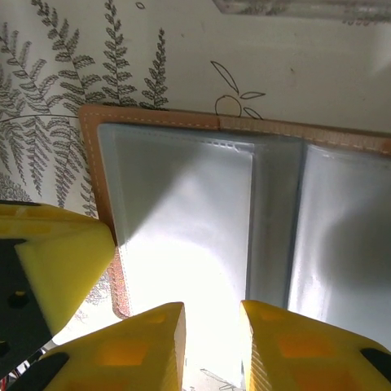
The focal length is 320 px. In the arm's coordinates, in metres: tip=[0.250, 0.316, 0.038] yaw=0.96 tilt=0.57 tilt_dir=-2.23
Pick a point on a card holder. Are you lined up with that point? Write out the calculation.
Card holder: pixel (182, 204)
Spot straight below the gripper: (235, 289)
Error right in the picture ≈ -0.020 m
Error up in the picture ≈ 0.026 m
Picture right, in the arm's axes = (cos(yaw), sin(yaw)) = (cos(0.96), sin(0.96)) = (0.574, 0.819)
Picture up, in the arm's axes = (-sin(yaw), cos(yaw)) = (-0.819, 0.574)
Move = error right × picture right + error up × picture up = -0.020 × (0.574, 0.819) + 0.026 × (-0.819, 0.574) = (-0.033, -0.001) m
Goal = tip + move = (0.250, 0.316) + (-0.033, -0.001) = (0.217, 0.315) m
Length of the move = √((-0.033)² + (-0.001)²) = 0.033 m
Lined up (within 0.02 m)? 0.033 ≥ 0.02, so no
